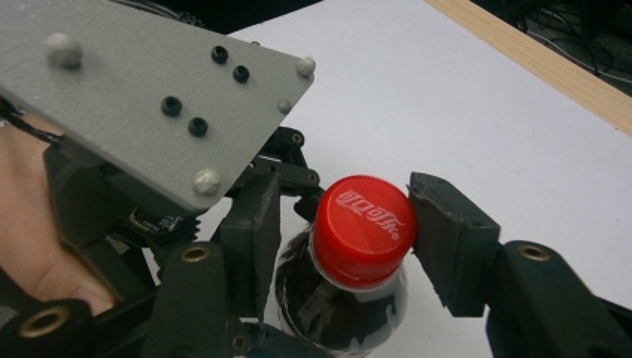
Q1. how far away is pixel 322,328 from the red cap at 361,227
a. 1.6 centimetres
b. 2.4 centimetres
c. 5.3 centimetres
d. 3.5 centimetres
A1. c

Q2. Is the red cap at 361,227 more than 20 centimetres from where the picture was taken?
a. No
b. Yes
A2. a

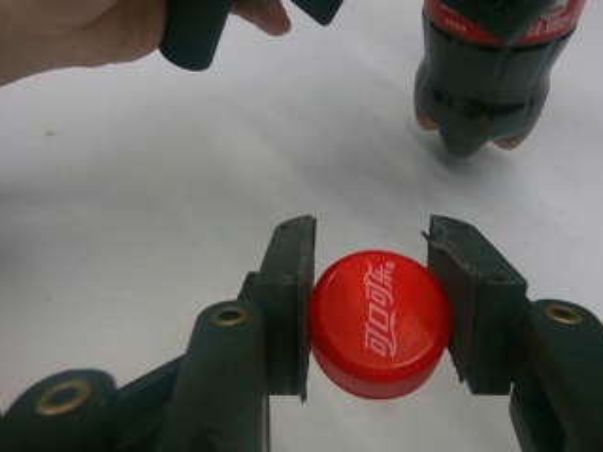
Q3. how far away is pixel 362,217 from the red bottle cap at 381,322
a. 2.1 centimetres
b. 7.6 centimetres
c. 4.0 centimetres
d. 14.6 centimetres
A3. d

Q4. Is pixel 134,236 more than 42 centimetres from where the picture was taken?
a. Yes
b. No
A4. b

